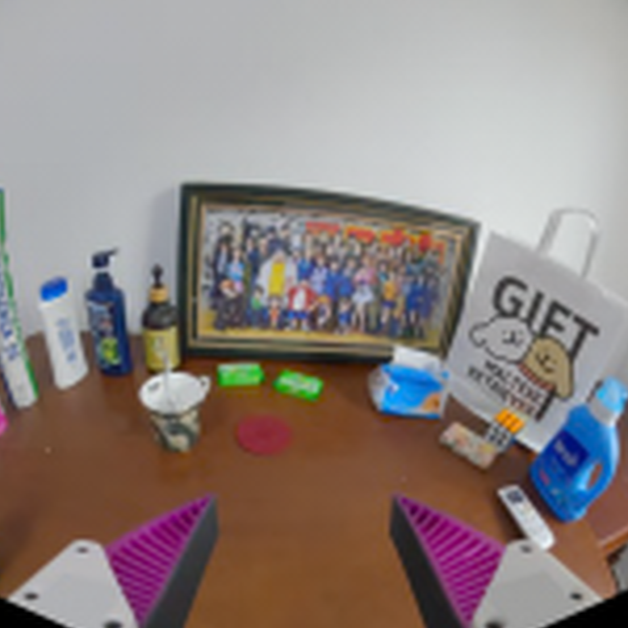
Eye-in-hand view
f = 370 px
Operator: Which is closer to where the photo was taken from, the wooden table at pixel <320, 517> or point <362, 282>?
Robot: wooden table at pixel <320, 517>
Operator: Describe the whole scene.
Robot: A brown table stands against a plain pale wall, with household items spread along its back and sides. A large framed group picture leans at the back, with bottles to its left and a white gift bag to its right. The two jaws of a gripper reach in from the bottom.
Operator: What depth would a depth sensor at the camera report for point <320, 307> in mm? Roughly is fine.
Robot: 759
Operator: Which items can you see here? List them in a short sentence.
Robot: There are several bottles, a cup, two green packets, a red disc, a framed group picture, a tissue pack, a gift bag, a blue jug and a remote.
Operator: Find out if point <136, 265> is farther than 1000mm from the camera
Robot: Nope.
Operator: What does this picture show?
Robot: It shows a gripper's view of a brown tabletop holding toiletries, a cup, a framed group picture, a gift bag and other household goods.
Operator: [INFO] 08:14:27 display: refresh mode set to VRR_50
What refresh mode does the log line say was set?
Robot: VRR_50
